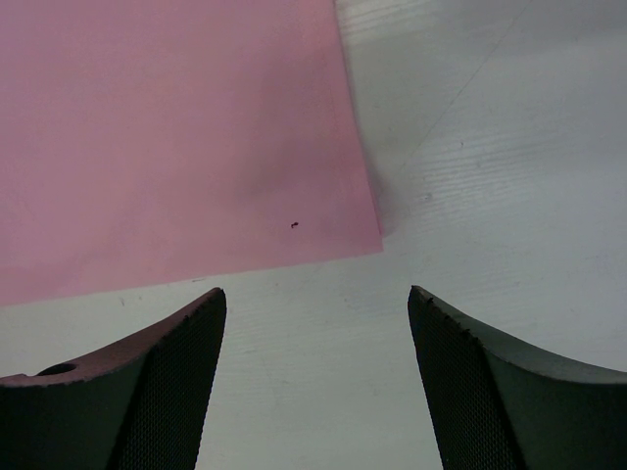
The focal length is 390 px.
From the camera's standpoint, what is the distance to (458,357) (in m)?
0.099

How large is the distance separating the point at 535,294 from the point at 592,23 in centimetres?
13.7

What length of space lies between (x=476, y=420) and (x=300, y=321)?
0.560ft

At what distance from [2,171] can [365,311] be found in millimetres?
237

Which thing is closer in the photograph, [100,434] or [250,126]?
[100,434]

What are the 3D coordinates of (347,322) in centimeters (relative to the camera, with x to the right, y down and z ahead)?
(1.7, 5.2, 24.7)

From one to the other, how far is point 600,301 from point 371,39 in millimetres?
191

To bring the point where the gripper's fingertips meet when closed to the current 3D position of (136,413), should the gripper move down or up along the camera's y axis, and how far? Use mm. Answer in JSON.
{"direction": "down", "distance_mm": 17}

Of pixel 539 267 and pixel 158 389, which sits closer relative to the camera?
pixel 158 389

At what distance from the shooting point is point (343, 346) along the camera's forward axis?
0.256 meters

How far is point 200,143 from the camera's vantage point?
0.679ft

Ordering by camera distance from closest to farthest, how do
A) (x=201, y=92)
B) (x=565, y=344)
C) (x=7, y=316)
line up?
(x=201, y=92), (x=565, y=344), (x=7, y=316)

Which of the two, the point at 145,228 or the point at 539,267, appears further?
the point at 145,228

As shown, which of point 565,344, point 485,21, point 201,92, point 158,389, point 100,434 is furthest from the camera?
point 565,344

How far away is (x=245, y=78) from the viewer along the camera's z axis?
0.190 meters

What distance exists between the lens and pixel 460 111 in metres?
0.184

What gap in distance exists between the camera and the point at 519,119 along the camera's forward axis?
182mm

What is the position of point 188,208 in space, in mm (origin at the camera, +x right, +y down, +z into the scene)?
(-78, -19, 225)

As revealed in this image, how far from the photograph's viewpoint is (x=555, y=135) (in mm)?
183

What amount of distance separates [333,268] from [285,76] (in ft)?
0.357

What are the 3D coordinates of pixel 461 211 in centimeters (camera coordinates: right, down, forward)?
(7.5, -1.6, 20.5)

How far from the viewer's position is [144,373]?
81mm

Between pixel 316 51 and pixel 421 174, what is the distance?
0.079 meters

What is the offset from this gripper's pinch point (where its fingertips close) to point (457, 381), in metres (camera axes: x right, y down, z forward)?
(0.037, 0.019, -0.049)

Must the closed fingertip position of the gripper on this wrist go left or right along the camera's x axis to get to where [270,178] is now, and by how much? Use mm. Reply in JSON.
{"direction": "left", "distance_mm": 26}

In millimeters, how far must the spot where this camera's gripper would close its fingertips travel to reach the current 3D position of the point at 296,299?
97

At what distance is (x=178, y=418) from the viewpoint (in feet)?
0.330
